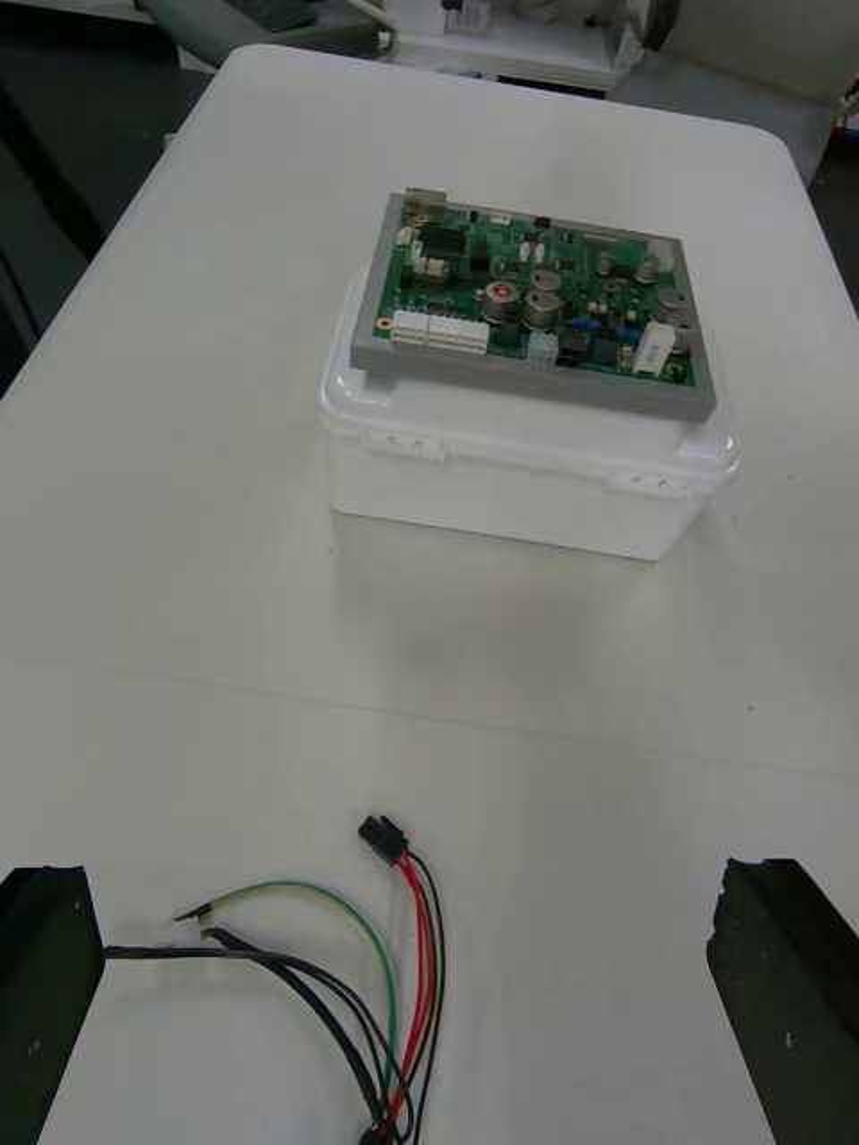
Along whichever side is longest, how long is the plug? Answer: About 2.5 centimetres, I think.
Let's figure out how wide the plug is. Answer: Best guess: 1.7 centimetres.
Based on this photo, what's the distance between the board at (x=532, y=303) and the plug at (x=378, y=836)? Answer: About 29.3 centimetres apart.
How far from the camera would you say the board is? Answer: Depth: 37.8 centimetres.
